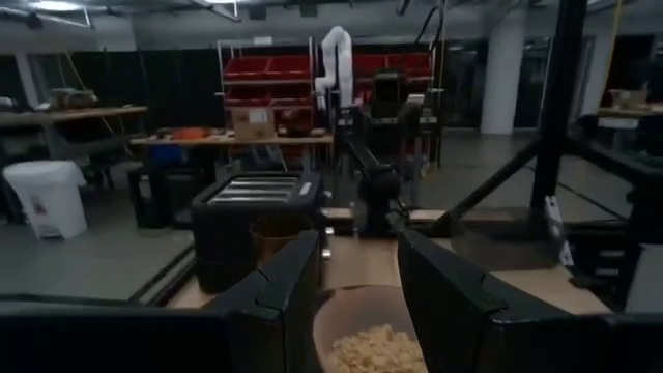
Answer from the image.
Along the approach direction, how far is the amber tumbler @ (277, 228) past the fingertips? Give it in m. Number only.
0.367

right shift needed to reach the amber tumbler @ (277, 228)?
no

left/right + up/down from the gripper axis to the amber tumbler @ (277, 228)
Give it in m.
left by 0.099; down by 0.177

